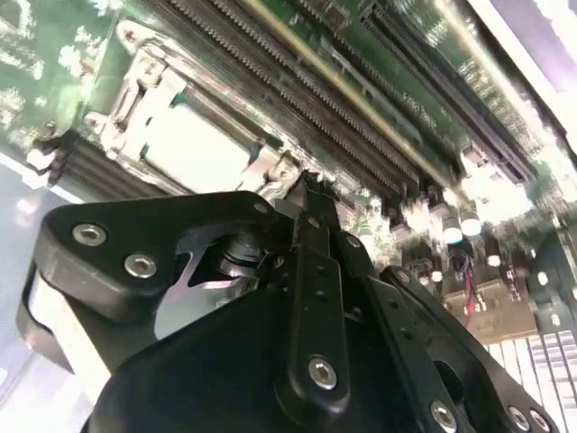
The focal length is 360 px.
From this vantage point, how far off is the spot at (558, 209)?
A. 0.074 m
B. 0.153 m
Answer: B. 0.153 m
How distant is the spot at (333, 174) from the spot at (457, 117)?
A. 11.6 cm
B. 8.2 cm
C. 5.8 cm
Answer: C. 5.8 cm
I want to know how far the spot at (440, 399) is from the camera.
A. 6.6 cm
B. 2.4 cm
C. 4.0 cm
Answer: A. 6.6 cm
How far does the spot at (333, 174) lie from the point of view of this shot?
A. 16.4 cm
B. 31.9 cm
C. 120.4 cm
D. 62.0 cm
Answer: A. 16.4 cm
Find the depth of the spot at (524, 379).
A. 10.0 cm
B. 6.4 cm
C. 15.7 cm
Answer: C. 15.7 cm
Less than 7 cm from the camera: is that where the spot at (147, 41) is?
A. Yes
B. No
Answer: B. No
